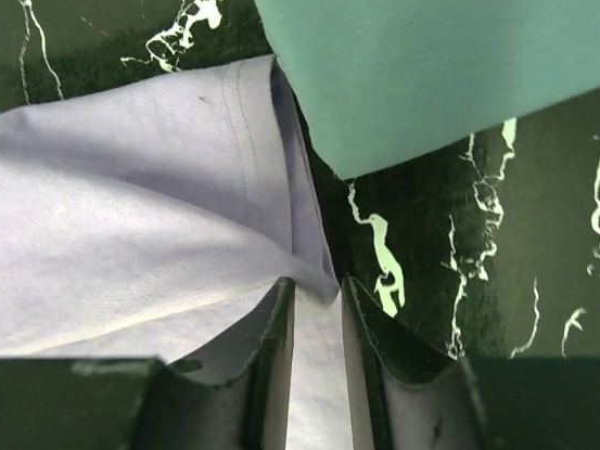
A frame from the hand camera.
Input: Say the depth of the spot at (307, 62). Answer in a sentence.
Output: From the lens, the spot at (307, 62) is about 0.133 meters away.
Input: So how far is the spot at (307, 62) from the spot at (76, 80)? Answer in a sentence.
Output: A string stretched from the spot at (307, 62) to the spot at (76, 80) would measure 0.117 meters.
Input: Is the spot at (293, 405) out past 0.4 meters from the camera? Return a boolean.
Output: false
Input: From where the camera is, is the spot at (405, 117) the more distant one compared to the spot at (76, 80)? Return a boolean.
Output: false
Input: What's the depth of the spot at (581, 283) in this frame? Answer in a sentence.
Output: Along the camera's viewing axis, the spot at (581, 283) is 0.179 meters out.
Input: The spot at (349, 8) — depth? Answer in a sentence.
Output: The camera depth at the spot at (349, 8) is 0.126 meters.
